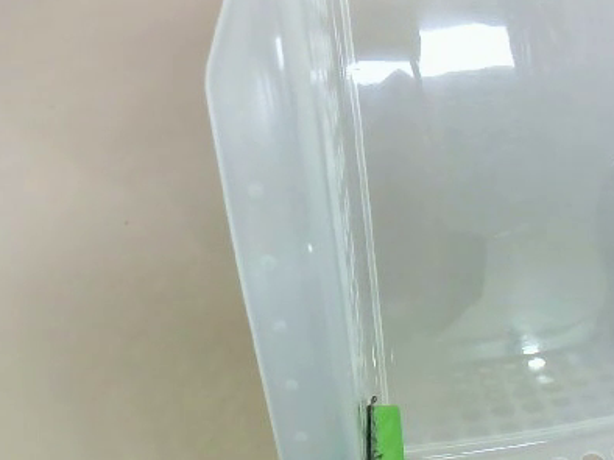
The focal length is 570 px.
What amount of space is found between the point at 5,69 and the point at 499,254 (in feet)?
0.66

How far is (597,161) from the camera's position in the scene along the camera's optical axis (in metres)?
0.17

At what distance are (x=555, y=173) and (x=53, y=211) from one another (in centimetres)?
18.7

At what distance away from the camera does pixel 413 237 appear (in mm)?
186

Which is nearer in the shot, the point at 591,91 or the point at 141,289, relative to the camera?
the point at 591,91

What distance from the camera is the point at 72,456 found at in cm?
24.8

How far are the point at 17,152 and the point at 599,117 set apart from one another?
8.53 inches

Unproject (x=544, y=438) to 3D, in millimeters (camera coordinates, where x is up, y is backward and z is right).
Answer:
(-84, -204, 96)

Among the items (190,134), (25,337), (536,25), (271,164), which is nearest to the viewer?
(271,164)

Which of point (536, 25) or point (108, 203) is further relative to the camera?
point (108, 203)

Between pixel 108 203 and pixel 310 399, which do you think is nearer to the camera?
pixel 310 399

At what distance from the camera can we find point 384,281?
7.61 inches

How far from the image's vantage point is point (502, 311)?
193 mm

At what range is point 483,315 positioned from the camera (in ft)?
0.64

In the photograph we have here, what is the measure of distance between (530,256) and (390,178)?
0.06 metres

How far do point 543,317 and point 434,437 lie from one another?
0.07 m

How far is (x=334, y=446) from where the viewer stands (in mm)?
89

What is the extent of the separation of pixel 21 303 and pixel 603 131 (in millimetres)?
242

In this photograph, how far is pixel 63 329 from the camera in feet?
0.74

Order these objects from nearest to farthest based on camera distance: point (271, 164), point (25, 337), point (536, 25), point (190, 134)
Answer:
point (271, 164), point (536, 25), point (190, 134), point (25, 337)

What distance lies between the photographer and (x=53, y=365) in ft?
0.76

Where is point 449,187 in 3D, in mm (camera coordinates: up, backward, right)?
(14, -180, 46)

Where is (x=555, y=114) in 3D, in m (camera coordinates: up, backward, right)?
(0.039, -0.172, 0.081)
